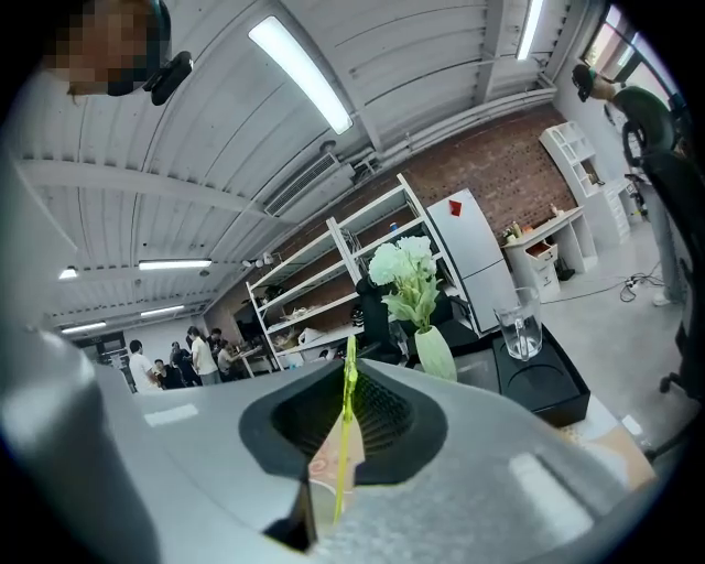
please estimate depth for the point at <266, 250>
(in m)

That's 3.32 m.

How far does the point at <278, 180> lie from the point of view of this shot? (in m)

It's 2.01 m away.

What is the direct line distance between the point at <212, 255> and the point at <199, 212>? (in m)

It comes to 1.21 m.

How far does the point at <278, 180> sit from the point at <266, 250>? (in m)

Somewhere around 1.71 m.

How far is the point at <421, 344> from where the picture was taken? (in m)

Depth: 0.25 m.

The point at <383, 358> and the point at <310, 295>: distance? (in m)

Approximately 2.02 m.

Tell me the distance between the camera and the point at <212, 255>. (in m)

I'd say 2.71 m.

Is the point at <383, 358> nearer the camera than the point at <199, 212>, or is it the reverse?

The point at <383, 358>.

